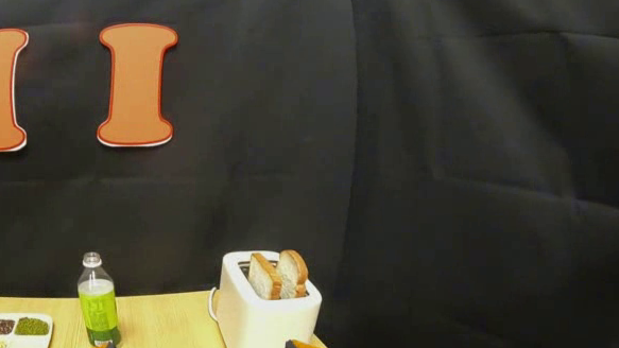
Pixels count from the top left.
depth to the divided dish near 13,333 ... 371 millimetres.
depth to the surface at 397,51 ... 837 millimetres.
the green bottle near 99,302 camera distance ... 408 millimetres.
